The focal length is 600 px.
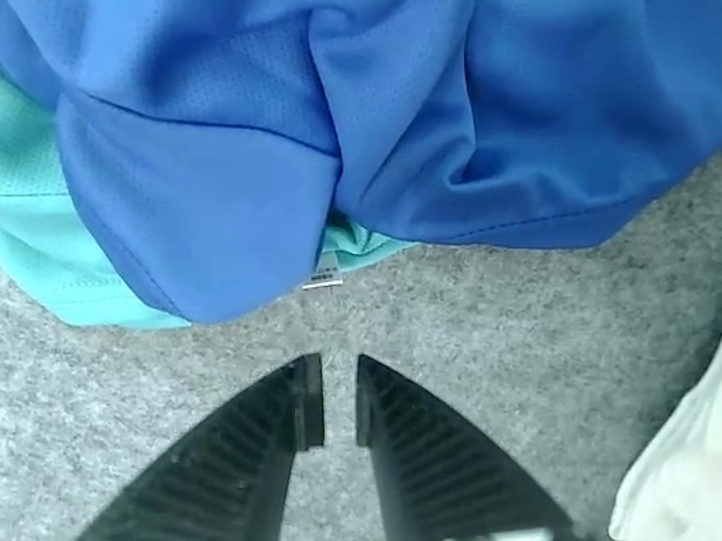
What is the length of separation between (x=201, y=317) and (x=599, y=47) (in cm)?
13.7

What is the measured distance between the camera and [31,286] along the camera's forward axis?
0.193m

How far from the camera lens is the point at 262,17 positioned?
124 millimetres

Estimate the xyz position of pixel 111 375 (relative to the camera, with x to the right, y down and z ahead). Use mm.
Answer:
(-95, 40, 228)

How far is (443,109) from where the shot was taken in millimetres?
166

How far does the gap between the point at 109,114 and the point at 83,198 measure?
0.102 feet

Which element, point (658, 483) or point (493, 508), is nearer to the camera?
point (493, 508)

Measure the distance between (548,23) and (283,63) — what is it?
0.265ft

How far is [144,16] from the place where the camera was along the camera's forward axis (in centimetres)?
11.7

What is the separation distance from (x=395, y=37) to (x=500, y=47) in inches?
2.00

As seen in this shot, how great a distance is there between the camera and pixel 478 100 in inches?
6.98

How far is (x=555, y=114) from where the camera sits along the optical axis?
7.07 inches

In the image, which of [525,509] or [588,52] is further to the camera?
[588,52]

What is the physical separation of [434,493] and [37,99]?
0.415 feet

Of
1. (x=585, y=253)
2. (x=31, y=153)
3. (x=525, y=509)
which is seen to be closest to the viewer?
(x=525, y=509)

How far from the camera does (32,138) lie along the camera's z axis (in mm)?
158

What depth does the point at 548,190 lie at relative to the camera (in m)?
0.178

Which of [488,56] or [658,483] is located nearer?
[488,56]

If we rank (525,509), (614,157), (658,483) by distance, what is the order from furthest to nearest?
1. (658,483)
2. (614,157)
3. (525,509)

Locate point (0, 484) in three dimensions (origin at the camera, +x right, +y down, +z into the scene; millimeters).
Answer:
(-146, 87, 242)

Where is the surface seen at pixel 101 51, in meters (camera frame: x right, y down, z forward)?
(-0.052, -0.044, 0.121)

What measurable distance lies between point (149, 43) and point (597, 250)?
6.37 inches

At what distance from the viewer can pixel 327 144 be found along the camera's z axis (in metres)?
0.148
